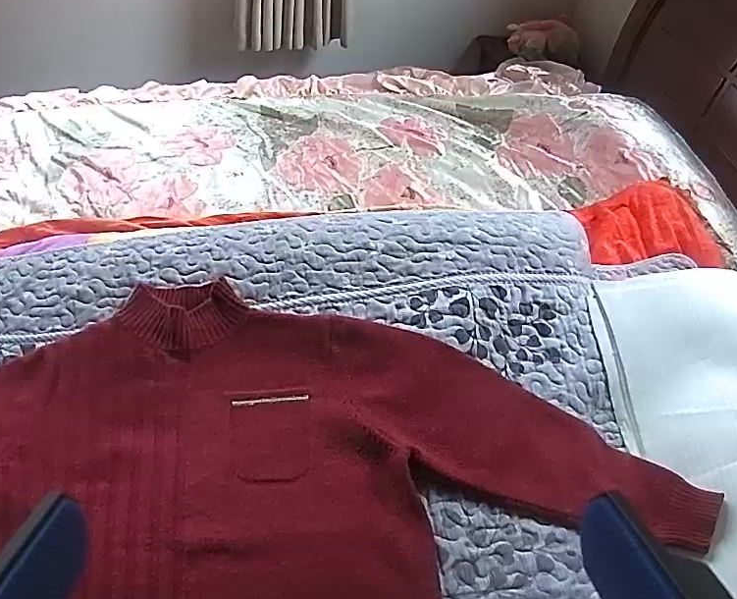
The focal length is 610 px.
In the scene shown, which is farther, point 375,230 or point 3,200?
point 3,200

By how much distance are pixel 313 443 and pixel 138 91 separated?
4.038ft

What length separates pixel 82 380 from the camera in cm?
62.8

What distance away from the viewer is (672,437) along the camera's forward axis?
65.6cm

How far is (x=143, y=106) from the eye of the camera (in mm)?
1409

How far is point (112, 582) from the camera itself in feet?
1.56

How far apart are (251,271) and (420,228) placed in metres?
0.22

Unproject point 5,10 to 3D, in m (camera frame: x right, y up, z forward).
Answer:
(-1.216, 1.010, 1.603)

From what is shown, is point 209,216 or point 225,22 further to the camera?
point 225,22

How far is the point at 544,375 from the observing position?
68.7cm

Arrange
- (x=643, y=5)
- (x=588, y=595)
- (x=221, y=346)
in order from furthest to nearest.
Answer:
(x=643, y=5)
(x=221, y=346)
(x=588, y=595)

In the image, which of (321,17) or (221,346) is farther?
(321,17)

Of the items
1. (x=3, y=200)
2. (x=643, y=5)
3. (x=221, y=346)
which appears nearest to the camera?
(x=221, y=346)

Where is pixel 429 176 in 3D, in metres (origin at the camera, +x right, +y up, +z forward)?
(0.134, 0.271, 1.299)

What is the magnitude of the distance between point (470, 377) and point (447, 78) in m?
1.17

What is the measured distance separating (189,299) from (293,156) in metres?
0.71

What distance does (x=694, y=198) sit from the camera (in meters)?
1.11

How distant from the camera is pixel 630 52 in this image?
1.60 m

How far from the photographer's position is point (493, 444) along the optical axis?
2.001 feet

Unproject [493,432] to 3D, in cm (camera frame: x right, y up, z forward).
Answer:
(13.3, -14.0, 61.8)

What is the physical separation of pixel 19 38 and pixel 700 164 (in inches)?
83.73

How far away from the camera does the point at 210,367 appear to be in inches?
25.82

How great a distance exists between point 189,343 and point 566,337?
455 mm
